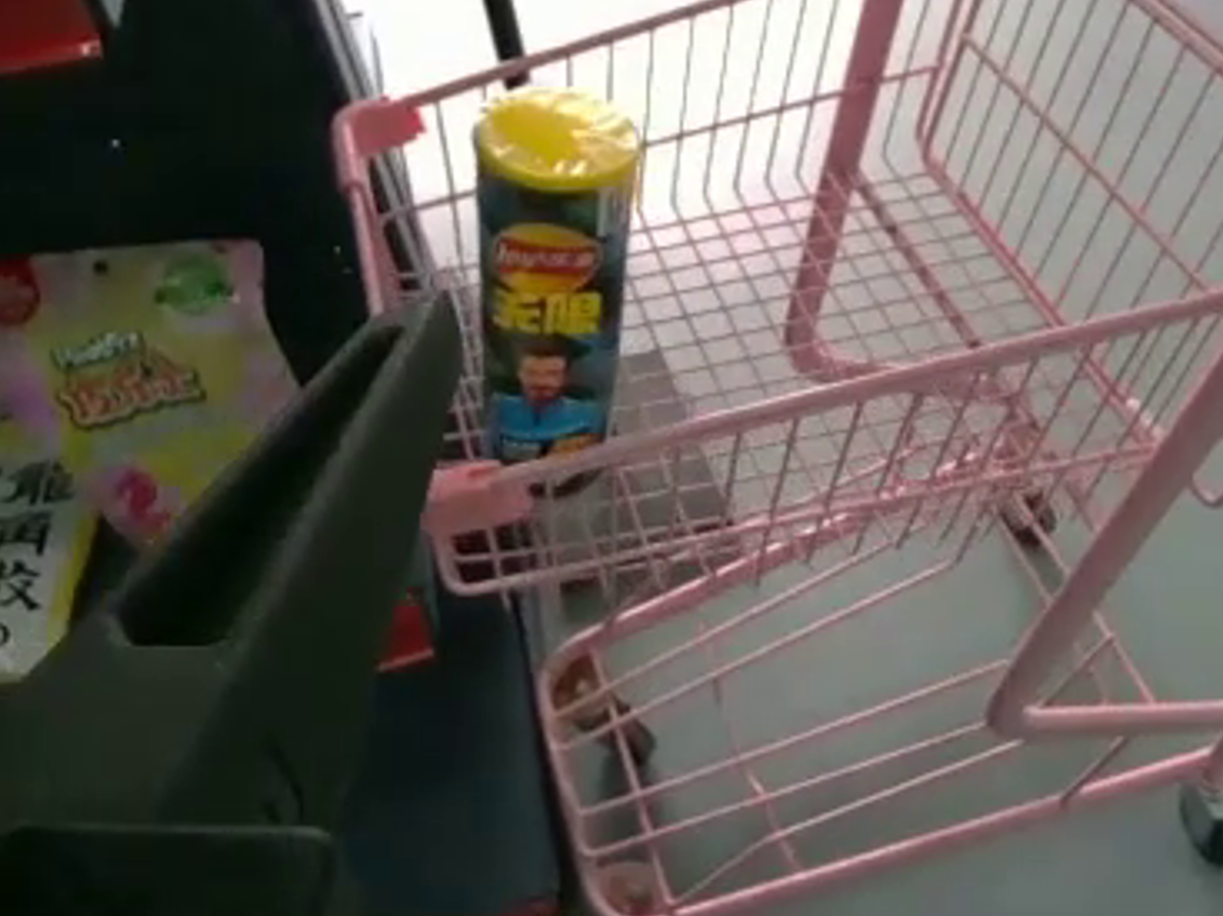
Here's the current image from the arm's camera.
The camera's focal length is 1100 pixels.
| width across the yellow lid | 65 millimetres |
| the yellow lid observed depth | 453 millimetres |
